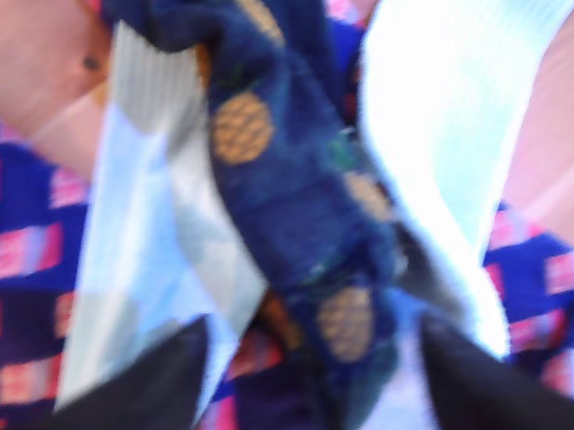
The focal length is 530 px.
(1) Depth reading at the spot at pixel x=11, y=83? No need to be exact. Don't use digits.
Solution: Nineteen centimetres
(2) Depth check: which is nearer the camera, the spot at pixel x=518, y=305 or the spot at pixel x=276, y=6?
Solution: The spot at pixel x=276, y=6
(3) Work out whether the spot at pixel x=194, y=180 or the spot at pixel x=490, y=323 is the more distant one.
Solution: The spot at pixel x=194, y=180
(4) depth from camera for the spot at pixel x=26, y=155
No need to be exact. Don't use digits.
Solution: Seventeen centimetres
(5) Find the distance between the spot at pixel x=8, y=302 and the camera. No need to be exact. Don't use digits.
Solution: Seventeen centimetres
